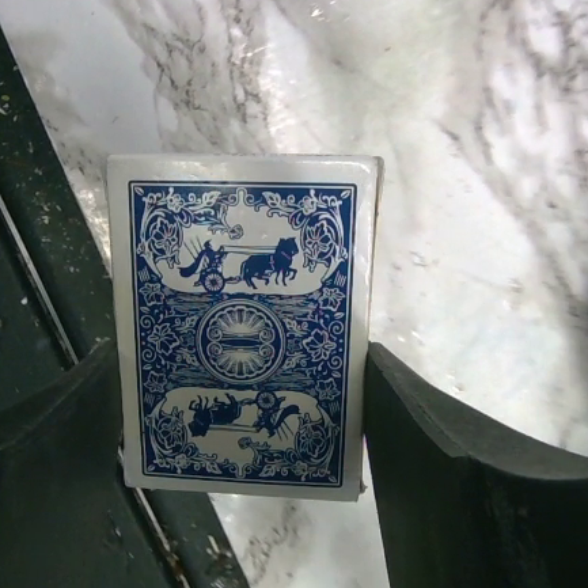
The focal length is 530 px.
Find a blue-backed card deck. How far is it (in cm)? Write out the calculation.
Position in the image: (242, 255)
Edge pixels: (237, 492), (244, 157)
Apparent size = sqrt((244 - 237)^2 + (492 - 157)^2) = 335 px
Physical size: about 8.7 cm
Depth = focal length * physical size / apparent size = 530 * 8.7 / 335 = 13.8 cm
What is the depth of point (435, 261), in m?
0.21
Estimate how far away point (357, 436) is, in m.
0.14
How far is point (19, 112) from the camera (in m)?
0.21
